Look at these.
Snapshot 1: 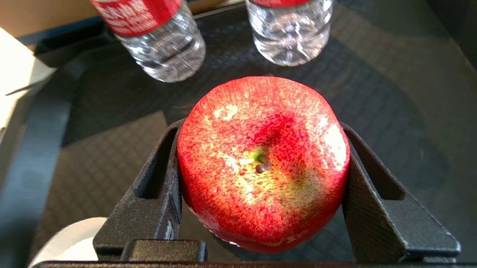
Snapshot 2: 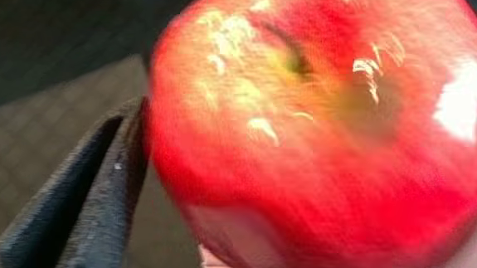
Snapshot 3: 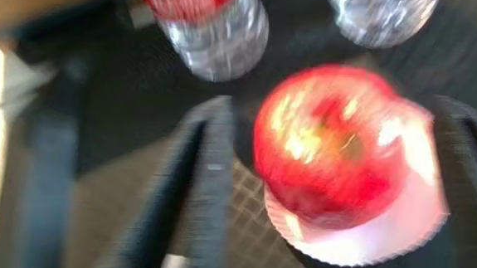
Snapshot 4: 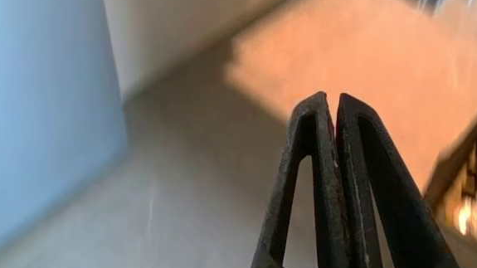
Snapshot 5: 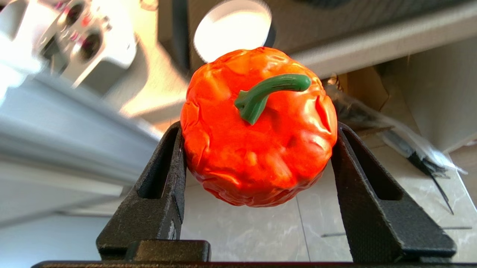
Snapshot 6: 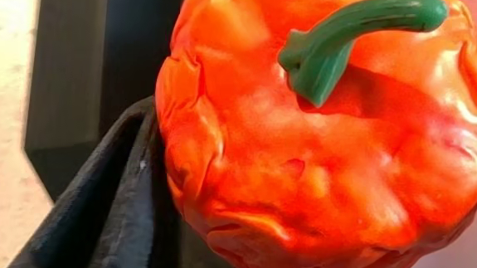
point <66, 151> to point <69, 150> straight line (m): 0.001
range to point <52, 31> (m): 0.181
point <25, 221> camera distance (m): 0.202
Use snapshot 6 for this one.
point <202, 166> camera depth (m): 0.091
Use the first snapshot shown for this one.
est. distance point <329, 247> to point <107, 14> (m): 0.237
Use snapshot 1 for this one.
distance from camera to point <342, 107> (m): 0.202
